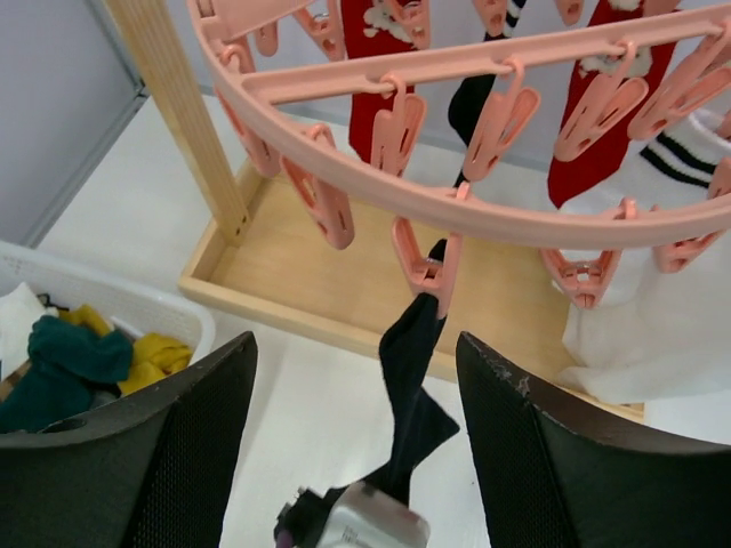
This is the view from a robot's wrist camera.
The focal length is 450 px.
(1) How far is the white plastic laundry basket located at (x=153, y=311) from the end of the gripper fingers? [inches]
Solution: The gap is 17.3 inches.
